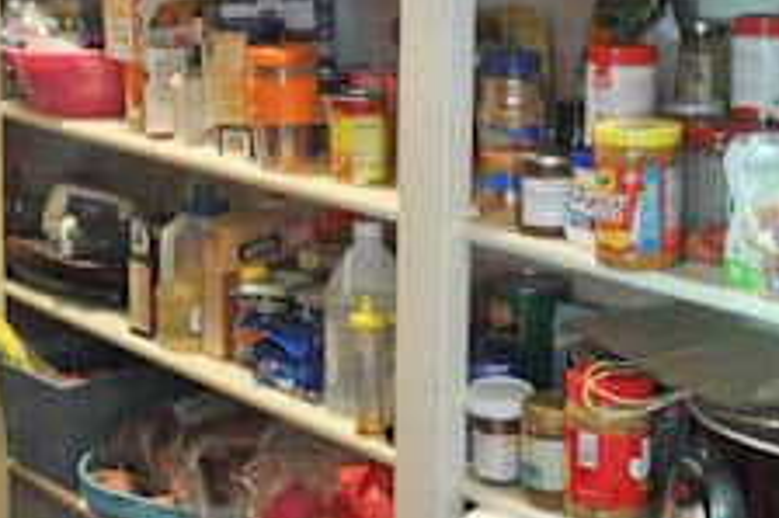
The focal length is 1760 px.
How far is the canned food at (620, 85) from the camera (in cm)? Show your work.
Edges: (591, 44), (591, 141)
Physical span ≈ 10.6 cm
Span in pixels = 141 − 44 = 97 px
Distance = focal length × physical span / span in pixels = 1760 × 10.6 / 97 = 192.3 cm
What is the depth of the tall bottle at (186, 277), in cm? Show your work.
Edges: (197, 183), (173, 344)
Physical span ≈ 25.6 cm
Span in pixels = √((197 − 173)² + (344 − 183)²) = 163 px
Distance = focal length × physical span / span in pixels = 1760 × 25.6 / 163 = 276.4 cm
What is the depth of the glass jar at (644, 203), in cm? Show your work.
Edges: (639, 119), (636, 269)
Physical span ≈ 16.0 cm
Span in pixels = √((639 − 636)² + (269 − 119)²) = 150 px
Distance = focal length × physical span / span in pixels = 1760 × 16.0 / 150 = 187.7 cm
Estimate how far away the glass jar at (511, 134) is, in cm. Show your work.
Edges: (511, 46), (511, 222)
Physical span ≈ 21.6 cm
Span in pixels = 222 − 46 = 176 px
Distance = focal length × physical span / span in pixels = 1760 × 21.6 / 176 = 216.0 cm
